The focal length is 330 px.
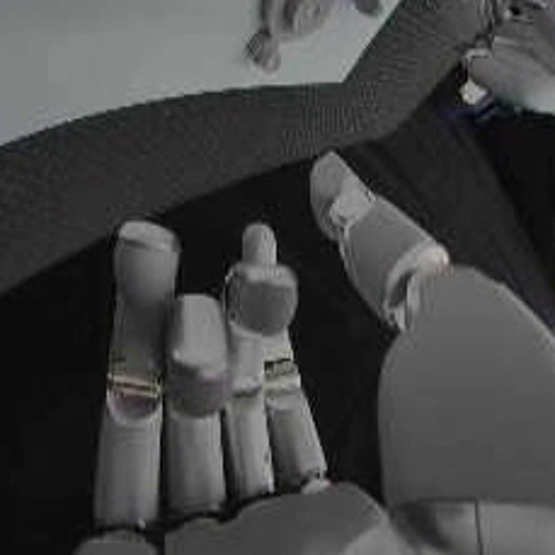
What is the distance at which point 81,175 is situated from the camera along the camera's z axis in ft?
0.68

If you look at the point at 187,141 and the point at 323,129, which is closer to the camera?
the point at 187,141

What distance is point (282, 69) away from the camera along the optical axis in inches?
10.50

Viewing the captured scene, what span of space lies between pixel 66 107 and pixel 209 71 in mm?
99

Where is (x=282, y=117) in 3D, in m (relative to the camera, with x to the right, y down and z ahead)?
(0.003, -0.141, 0.345)

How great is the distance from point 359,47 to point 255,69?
0.14 metres

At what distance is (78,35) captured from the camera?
0.420ft

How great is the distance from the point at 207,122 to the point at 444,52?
1.456 feet

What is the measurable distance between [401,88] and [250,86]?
1.167 ft

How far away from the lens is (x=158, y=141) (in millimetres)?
242

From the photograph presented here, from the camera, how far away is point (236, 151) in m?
0.34

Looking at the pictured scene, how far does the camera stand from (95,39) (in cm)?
13.7

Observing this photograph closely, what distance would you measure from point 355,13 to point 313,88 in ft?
0.29

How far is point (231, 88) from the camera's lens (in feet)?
0.82

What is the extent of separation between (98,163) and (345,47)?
0.24m

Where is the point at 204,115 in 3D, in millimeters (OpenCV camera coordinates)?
(-61, -106, 254)

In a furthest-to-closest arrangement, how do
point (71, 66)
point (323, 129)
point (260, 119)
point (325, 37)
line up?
point (323, 129), point (260, 119), point (325, 37), point (71, 66)

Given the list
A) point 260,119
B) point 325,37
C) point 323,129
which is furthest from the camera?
point 323,129

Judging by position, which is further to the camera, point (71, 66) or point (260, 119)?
point (260, 119)

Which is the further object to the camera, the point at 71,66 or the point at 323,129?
the point at 323,129

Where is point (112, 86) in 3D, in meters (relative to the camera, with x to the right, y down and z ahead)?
(-0.097, -0.088, 0.167)

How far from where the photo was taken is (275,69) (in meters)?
0.22

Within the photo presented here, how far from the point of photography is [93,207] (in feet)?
0.79
